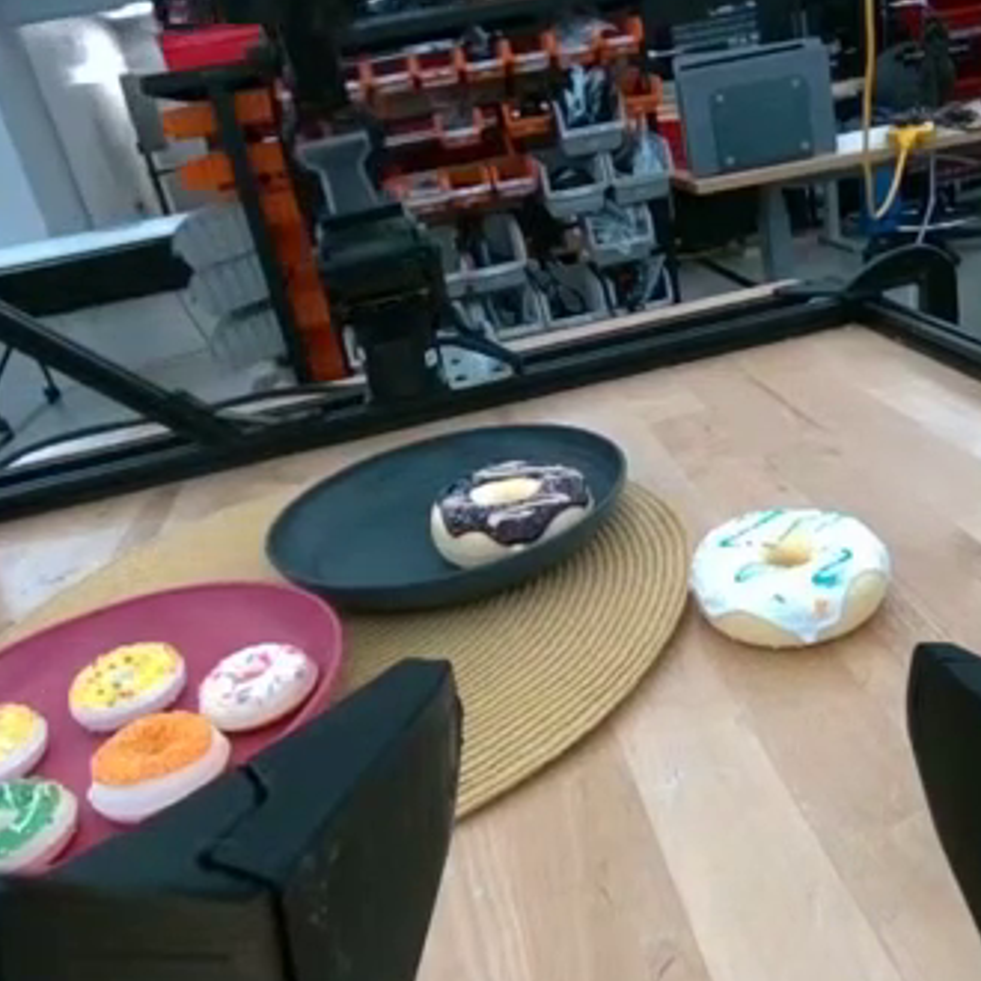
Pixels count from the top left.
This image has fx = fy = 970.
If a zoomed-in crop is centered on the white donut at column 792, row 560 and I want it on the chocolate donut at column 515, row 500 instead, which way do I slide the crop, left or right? Left.
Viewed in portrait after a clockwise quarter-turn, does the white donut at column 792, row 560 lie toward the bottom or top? Bottom.
